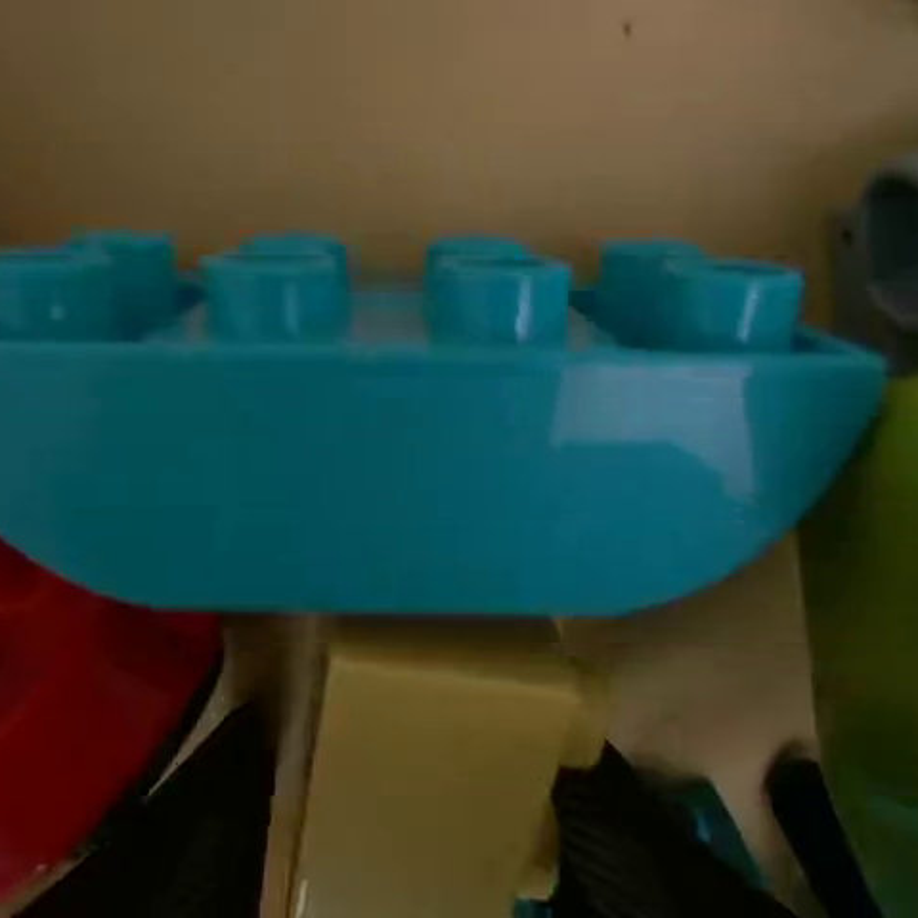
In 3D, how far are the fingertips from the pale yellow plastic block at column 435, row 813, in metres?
about 0.032 m
